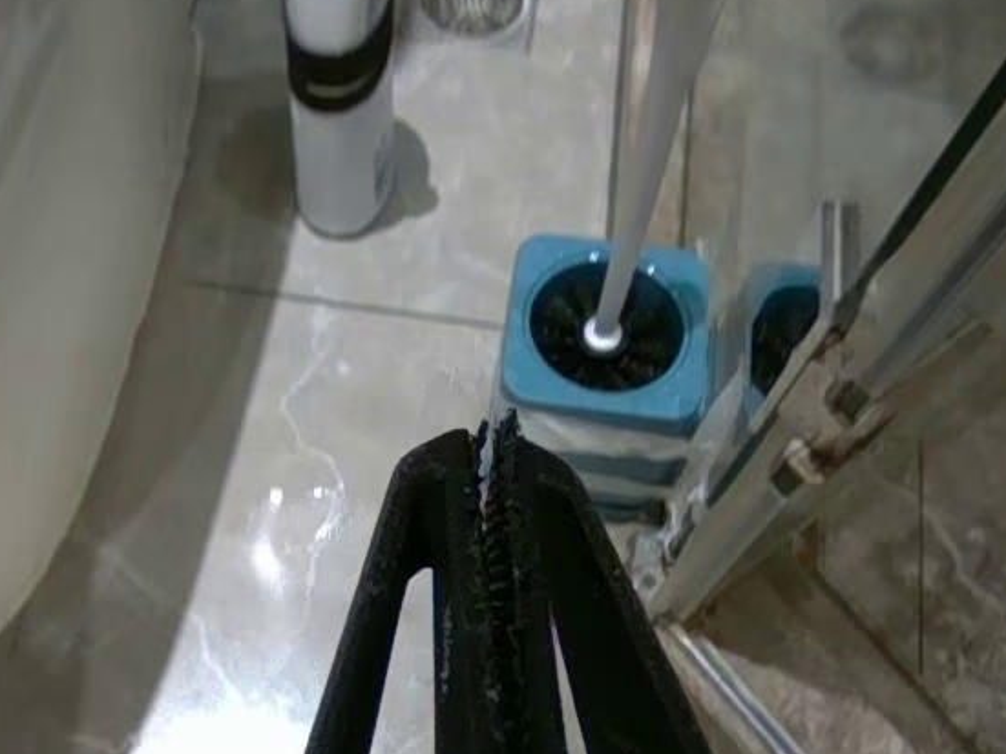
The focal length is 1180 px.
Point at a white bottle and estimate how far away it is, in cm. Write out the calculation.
Position in the image: (338, 55)
Edges: (285, 56), (391, 52)
Apparent size = sqrt((391 - 285)**2 + (56 - 52)**2) = 106 px
Real size ~ 6.2 cm
Distance from the camera = focal length * real size / apparent size = 1180 * 6.2 / 106 = 69.0 cm
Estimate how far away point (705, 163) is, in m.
0.76
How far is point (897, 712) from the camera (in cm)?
67.3
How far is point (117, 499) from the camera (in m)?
0.75
